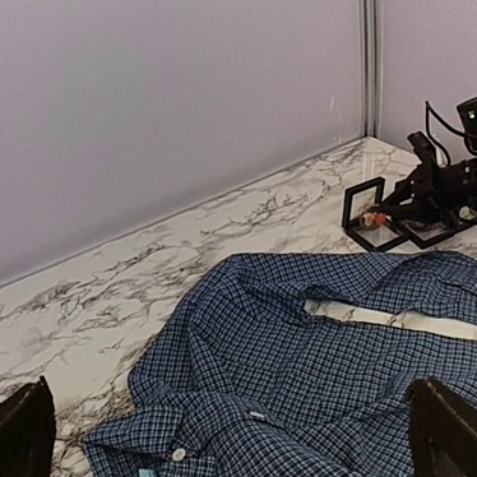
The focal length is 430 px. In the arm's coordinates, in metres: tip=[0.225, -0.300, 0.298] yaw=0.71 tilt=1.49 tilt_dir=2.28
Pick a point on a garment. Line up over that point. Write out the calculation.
Garment: at (327, 426)
Going straight down, the gripper lands: below the image
Offset right in the image: about 0.062 m
Offset up in the image: about 0.131 m
Image right, in the arm's axes = (cos(yaw), sin(yaw)) = (cos(0.71), sin(0.71)) = (0.758, 0.652)
Image up, in the arm's axes = (-sin(yaw), cos(yaw)) = (-0.652, 0.758)
Move = offset right * image right + offset up * image up = 0.062 * (0.758, 0.652) + 0.131 * (-0.652, 0.758) = (-0.038, 0.140) m
New position = tip + move = (0.225, -0.300) + (-0.038, 0.140) = (0.187, -0.160) m
Distance to move = sqrt((-0.038)^2 + 0.140^2) = 0.145 m
Already lined up (within 0.02 m)? 0.145 >= 0.02, so no
